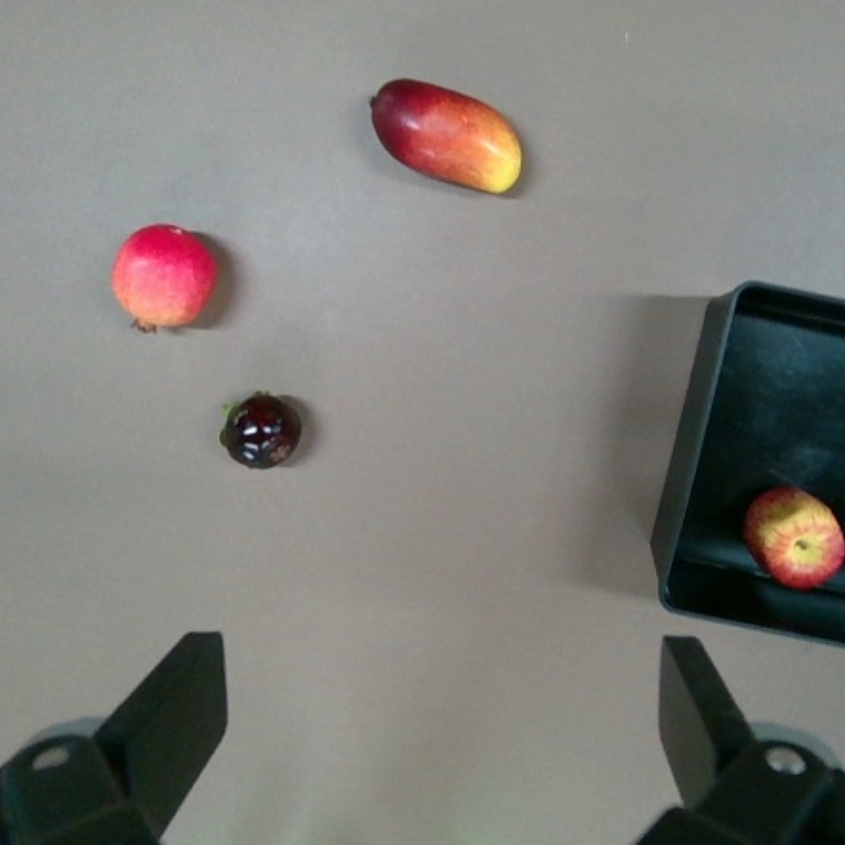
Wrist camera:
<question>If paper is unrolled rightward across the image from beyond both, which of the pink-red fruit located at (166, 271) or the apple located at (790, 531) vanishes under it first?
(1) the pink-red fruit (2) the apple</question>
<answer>1</answer>
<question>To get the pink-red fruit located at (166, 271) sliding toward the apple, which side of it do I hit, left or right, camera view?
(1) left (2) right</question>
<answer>1</answer>
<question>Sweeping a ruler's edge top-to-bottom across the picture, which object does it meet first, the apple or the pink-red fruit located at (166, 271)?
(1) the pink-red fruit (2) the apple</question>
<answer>1</answer>
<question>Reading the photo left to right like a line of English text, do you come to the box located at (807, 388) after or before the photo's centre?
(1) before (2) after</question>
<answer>2</answer>
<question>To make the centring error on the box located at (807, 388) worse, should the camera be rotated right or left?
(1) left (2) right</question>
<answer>1</answer>
